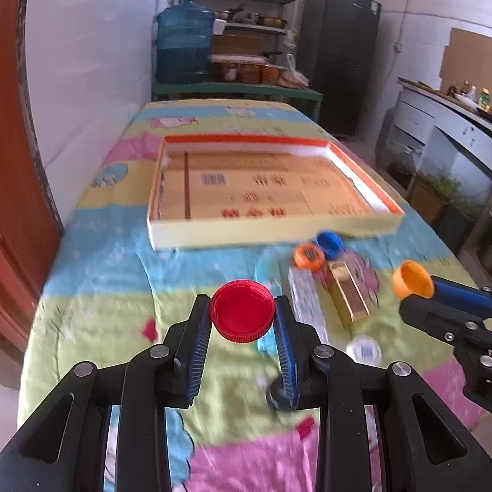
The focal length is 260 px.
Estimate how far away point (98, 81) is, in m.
0.319
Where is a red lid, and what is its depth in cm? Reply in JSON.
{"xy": [242, 311], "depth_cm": 12.0}
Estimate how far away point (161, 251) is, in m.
0.238
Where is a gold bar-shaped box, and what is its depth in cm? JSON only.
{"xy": [349, 292], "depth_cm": 20.3}
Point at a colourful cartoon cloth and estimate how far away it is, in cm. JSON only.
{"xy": [115, 304], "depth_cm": 18.8}
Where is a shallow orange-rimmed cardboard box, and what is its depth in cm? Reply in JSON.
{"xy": [274, 184], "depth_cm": 34.3}
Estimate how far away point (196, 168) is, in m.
0.351
